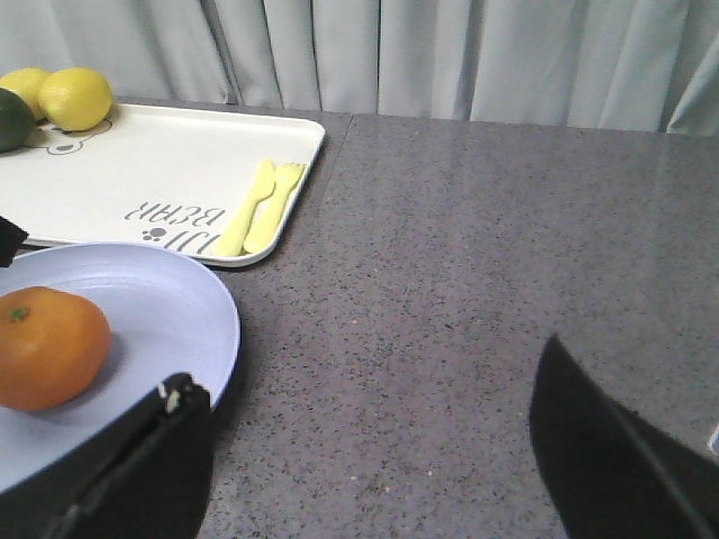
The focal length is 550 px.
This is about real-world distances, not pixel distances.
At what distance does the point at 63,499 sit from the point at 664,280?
460mm

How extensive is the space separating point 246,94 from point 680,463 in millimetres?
687

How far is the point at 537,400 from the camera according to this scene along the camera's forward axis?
0.111m

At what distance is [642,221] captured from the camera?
0.501 m

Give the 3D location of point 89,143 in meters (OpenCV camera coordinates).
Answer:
(-0.287, -0.122, 0.602)

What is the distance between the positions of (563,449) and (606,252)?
406 millimetres

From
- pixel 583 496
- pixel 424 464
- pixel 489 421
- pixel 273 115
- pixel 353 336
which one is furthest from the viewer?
pixel 273 115

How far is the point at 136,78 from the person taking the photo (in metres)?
0.708

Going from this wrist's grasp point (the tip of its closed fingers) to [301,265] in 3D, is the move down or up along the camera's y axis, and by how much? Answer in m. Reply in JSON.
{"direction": "up", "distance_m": 0.025}

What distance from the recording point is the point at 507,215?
508 mm

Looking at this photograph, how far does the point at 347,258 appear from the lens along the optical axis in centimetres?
45.4

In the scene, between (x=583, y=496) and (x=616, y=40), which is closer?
(x=583, y=496)

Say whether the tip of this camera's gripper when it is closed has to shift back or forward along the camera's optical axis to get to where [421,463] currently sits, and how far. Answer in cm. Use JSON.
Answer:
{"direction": "forward", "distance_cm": 19.3}

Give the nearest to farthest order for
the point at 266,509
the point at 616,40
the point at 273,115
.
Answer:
the point at 266,509 → the point at 616,40 → the point at 273,115

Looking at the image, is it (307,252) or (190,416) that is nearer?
(190,416)

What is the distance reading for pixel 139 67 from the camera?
69.9cm

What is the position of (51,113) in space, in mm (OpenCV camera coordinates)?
(-324, -152, 594)

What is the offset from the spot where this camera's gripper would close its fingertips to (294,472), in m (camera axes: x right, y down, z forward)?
(-0.036, 0.086, 0.188)

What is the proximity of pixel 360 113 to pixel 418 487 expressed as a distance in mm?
491

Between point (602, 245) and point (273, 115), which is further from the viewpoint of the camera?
point (273, 115)

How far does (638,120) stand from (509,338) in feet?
1.313

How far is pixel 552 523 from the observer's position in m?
0.284

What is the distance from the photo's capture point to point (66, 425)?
32.8 centimetres

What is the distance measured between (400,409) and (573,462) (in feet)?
0.818

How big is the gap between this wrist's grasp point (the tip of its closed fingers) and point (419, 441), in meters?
0.219

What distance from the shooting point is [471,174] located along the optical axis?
0.566m

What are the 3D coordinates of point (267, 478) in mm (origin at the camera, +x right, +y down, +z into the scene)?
(-48, 120, 301)
